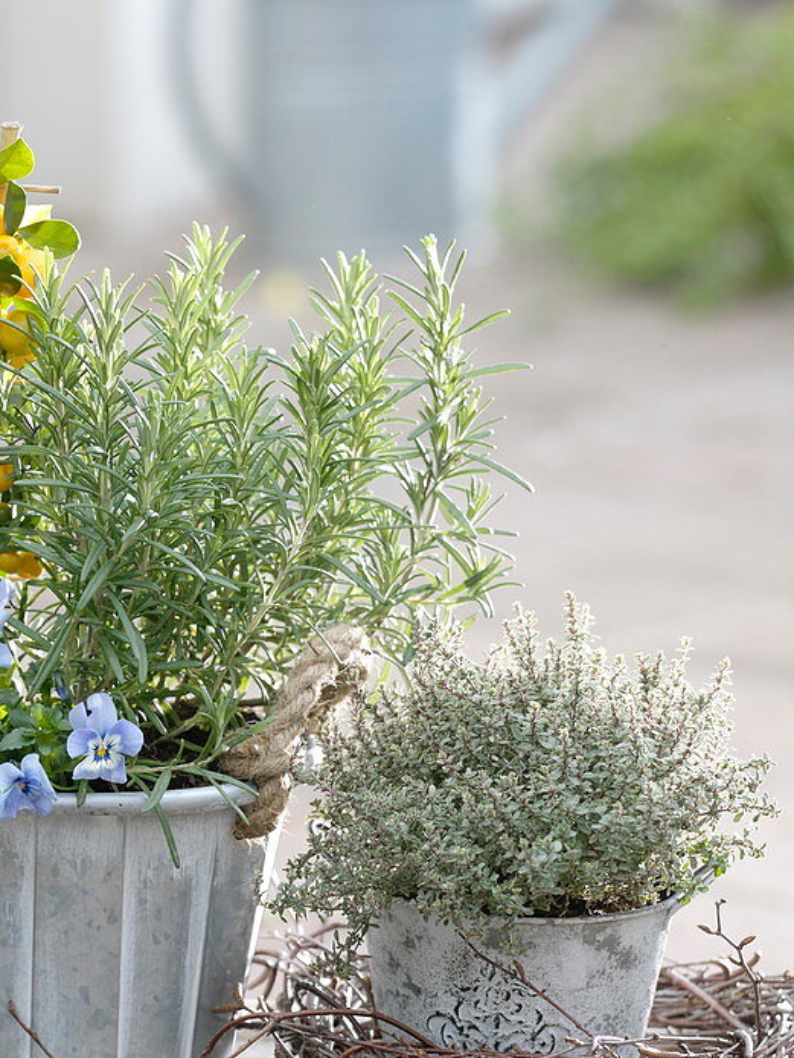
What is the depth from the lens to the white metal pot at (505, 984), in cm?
258.3
